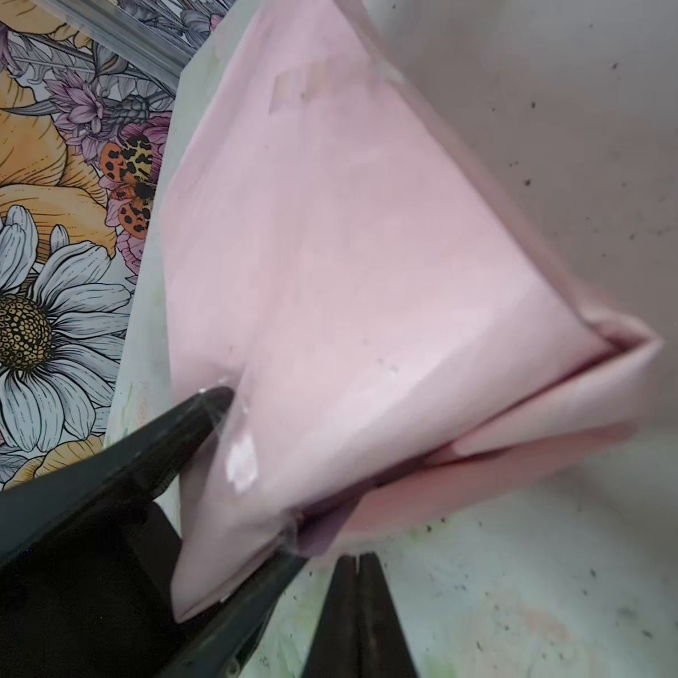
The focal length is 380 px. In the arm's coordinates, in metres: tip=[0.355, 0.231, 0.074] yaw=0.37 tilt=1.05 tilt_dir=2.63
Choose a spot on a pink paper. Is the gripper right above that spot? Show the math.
Pink paper: at (433, 370)
Spot straight below the gripper: (479, 545)
Error right in the image ~ 0.046 m, after correcting for the viewing angle (in raw pixels, the point is left of the landing spot)
Error up in the image ~ 0.036 m
Image right, in the arm's axes = (cos(yaw), sin(yaw)) = (cos(0.37), sin(0.37)) = (0.932, 0.362)
Image up, in the arm's axes = (-sin(yaw), cos(yaw)) = (-0.362, 0.932)
Move = error right * image right + error up * image up = 0.046 * (0.932, 0.362) + 0.036 * (-0.362, 0.932) = (0.030, 0.050) m
Goal = tip + move = (0.355, 0.231) + (0.030, 0.050) = (0.385, 0.281) m
Distance to move = sqrt(0.030**2 + 0.050**2) = 0.058 m
Lined up (within 0.02 m)? 0.058 >= 0.02, so no
